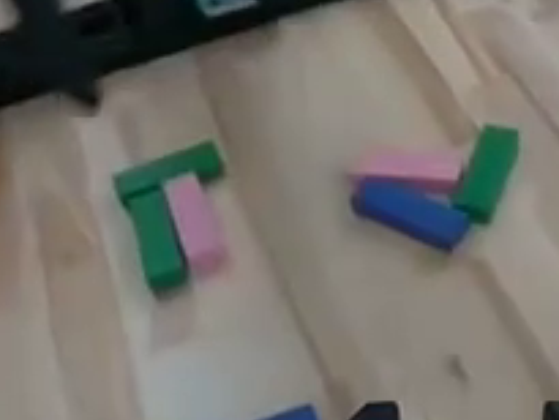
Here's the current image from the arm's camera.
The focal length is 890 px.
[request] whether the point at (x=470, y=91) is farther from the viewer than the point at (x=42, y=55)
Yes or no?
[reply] yes
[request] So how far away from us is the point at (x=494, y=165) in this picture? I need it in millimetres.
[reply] The depth is 566 millimeters.
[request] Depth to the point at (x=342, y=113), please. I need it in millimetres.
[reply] Roughly 652 millimeters from the viewpoint.
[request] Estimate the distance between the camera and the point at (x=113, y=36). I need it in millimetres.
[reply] It's about 731 millimeters away.
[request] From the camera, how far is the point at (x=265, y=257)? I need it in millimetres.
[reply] About 570 millimeters from the camera.
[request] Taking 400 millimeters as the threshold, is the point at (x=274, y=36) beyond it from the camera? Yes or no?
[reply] yes
